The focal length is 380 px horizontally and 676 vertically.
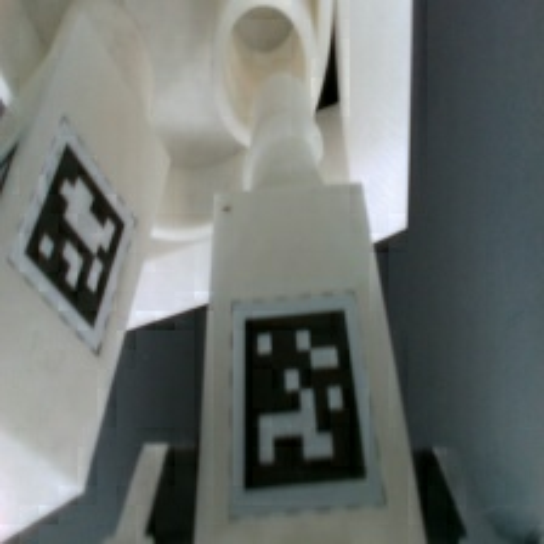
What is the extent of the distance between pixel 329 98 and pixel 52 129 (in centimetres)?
9.9

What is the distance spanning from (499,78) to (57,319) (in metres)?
0.164

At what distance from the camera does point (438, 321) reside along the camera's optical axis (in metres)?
0.221

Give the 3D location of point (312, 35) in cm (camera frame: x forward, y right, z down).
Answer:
(11.3, 1.1, -3.8)

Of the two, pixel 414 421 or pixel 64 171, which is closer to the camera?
pixel 64 171

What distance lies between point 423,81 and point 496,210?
0.204 ft

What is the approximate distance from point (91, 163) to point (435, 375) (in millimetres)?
213

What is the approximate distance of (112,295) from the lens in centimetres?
10.6

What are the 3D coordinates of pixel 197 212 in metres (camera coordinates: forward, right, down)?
(0.146, -0.030, -0.012)

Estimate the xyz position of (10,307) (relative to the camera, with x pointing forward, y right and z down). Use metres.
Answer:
(0.085, -0.059, 0.005)

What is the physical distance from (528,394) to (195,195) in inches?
9.30

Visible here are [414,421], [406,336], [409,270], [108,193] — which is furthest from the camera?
[414,421]

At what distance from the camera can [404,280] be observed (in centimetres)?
20.5

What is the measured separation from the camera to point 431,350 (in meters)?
0.233

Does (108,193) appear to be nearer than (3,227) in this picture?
No

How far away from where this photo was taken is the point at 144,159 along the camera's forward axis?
119 mm

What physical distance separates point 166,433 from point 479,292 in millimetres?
200

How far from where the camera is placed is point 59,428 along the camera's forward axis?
0.299ft

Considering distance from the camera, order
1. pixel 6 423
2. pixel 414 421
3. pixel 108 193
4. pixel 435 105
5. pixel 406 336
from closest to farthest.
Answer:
pixel 6 423, pixel 108 193, pixel 435 105, pixel 406 336, pixel 414 421

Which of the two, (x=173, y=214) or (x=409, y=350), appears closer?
(x=173, y=214)

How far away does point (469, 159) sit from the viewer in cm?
17.2

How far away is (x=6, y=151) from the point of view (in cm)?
10.0

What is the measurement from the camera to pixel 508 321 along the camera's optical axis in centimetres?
22.3
